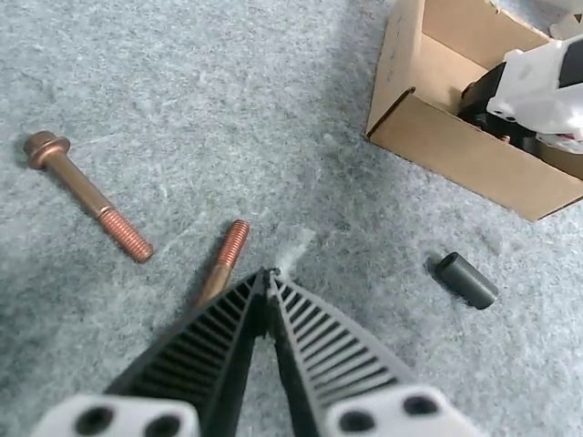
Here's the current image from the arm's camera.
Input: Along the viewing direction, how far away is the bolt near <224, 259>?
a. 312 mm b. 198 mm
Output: b
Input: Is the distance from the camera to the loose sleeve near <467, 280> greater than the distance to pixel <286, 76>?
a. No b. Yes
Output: a
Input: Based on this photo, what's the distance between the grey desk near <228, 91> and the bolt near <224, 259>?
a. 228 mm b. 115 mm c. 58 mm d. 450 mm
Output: b
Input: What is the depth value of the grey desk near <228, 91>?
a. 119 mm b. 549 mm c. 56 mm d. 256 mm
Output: d
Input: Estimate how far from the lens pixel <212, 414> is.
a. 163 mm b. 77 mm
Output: b
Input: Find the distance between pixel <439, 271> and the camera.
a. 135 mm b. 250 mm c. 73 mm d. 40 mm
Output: b
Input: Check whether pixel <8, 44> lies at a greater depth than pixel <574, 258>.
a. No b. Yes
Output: a
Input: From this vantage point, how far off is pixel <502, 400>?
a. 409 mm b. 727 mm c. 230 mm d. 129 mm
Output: c
